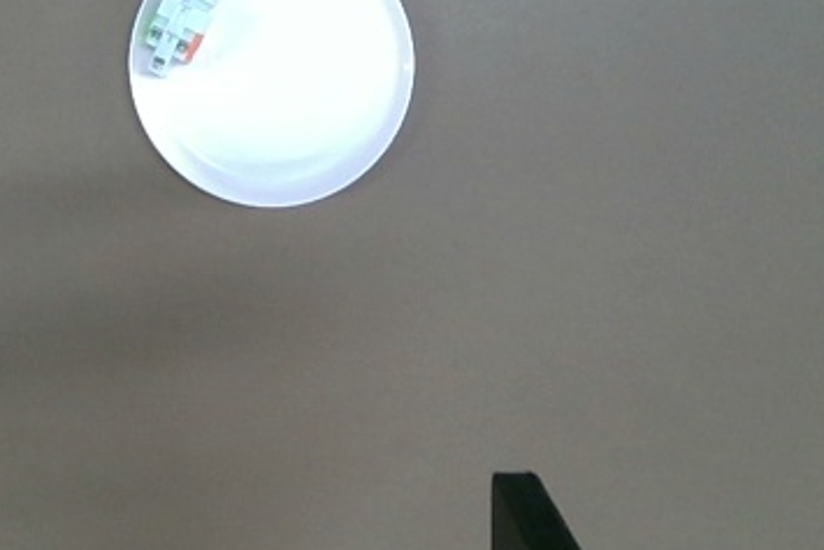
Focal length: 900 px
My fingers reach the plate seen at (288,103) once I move 1.7cm to the right, 5.1cm up and 44.4cm forward.
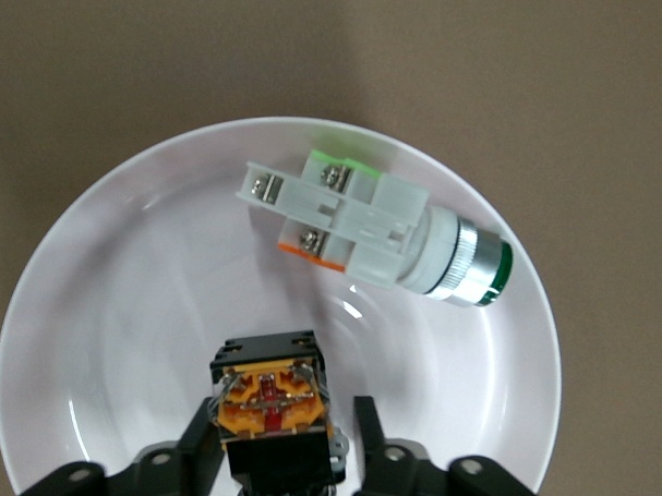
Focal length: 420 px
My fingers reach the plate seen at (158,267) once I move 4.3cm to the left, 6.0cm up and 1.2cm back.
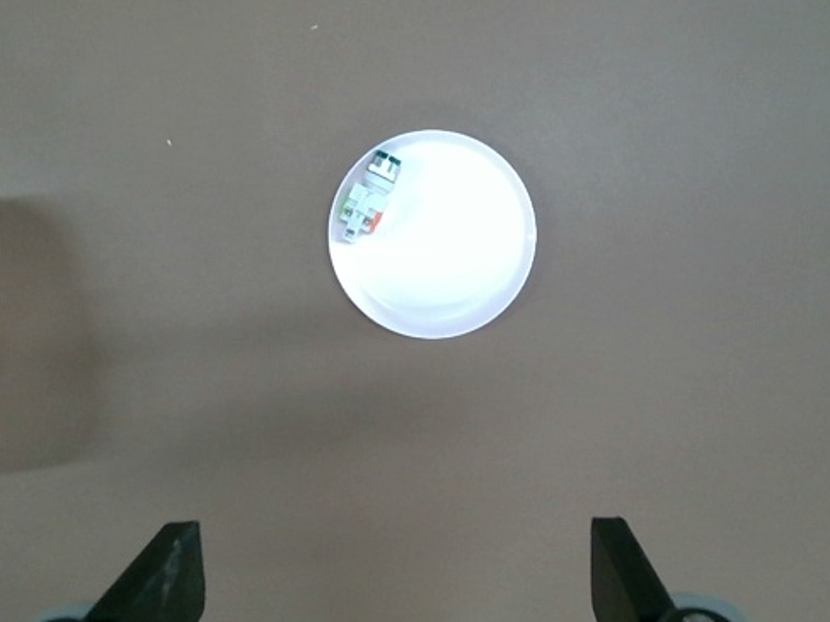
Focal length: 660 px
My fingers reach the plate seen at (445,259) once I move 2.0cm to the right, 3.8cm up and 44.6cm forward.
